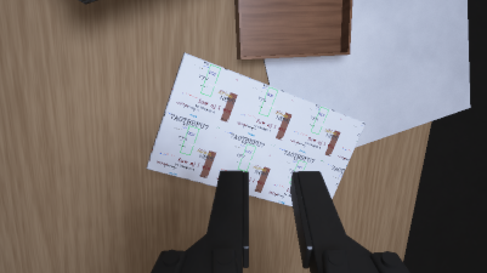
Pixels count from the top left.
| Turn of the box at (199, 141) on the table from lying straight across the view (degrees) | 21 |
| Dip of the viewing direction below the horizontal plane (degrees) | 70 |
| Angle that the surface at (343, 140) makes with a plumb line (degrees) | 90 |
